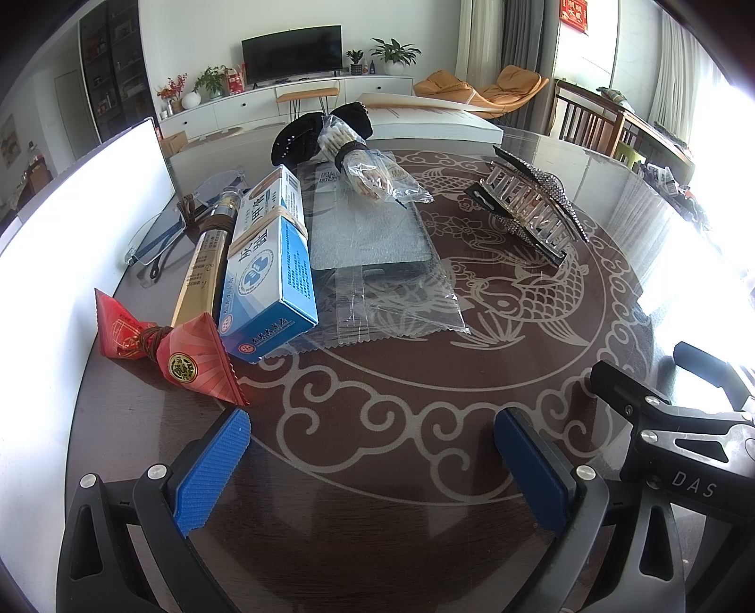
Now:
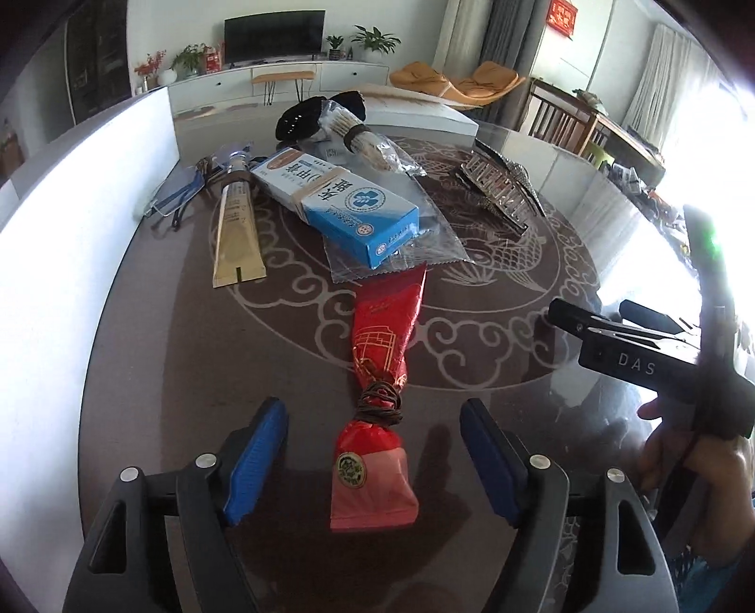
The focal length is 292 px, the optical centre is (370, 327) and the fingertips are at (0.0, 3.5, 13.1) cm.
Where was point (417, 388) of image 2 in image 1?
[401, 504]
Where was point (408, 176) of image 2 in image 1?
[401, 205]
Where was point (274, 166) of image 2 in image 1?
[253, 195]
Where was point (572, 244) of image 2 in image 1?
[619, 270]
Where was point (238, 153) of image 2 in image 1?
[229, 187]
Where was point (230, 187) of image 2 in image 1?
[205, 236]
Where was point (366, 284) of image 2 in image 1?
[348, 357]
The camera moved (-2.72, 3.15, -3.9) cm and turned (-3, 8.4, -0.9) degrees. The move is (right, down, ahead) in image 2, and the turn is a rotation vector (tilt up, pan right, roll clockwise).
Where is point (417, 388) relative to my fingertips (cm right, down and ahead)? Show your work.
Same point in image 1: (401, 504)
Lens distortion: too large to triangulate
Depth by eye ≈ 13.7 cm
Right of the camera = (x − centre x) × depth ÷ focal length = (417 − 370) × 13.7 ÷ 292 = 2.2 cm
Down from the camera = (y − centre y) × depth ÷ focal length = (388 − 327) × 13.7 ÷ 292 = 2.9 cm
Offset = (right, down, depth) − fingertips = (2.2, 2.9, 13.7) − (0.0, 3.5, 13.1) = (2.2, -0.6, 0.6) cm
Between the fingers? maybe
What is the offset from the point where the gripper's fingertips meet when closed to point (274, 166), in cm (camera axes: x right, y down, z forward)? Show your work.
Same point in image 1: (253, 195)
Lens distortion: noticeable, but triangulation still works here
With the camera's turn undone = (253, 195) rotated by (3, -8.4, 0.9) degrees = (198, 163)
Shift in x = 198 − 274 = -76 px
Pixels from centre = 198 − 370 = -172 px
Depth = (focal length × move right − pixels from centre × move ahead) ÷ shift = (292 × (-2.72) − (-172) × (-3.9)) ÷ (-76) = (-794.24 − 670.8) ÷ (-76) = -1465.04 ÷ (-76) = 19.3 cm
Right of the camera ≈ -7.4 cm
Down from the camera ≈ -12.6 cm
Offset = (right, down, depth) − fingertips = (-7.4, -12.6, 19.3) − (0.0, 3.5, 13.1) = (-7.4, -16.1, 6.2) cm
Between the fingers? no
